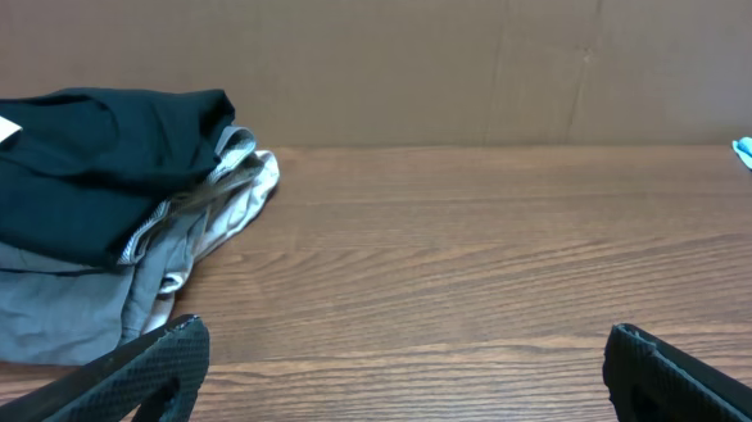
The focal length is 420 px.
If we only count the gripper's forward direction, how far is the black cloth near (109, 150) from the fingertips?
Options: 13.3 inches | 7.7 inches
7.7 inches
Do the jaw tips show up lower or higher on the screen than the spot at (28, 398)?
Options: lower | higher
higher
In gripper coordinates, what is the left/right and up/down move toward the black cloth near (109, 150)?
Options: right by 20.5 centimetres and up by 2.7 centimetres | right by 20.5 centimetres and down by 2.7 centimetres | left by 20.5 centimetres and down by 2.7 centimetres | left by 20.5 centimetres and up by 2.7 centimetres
left by 20.5 centimetres and down by 2.7 centimetres
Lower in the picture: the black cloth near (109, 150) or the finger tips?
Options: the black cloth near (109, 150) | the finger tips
the finger tips
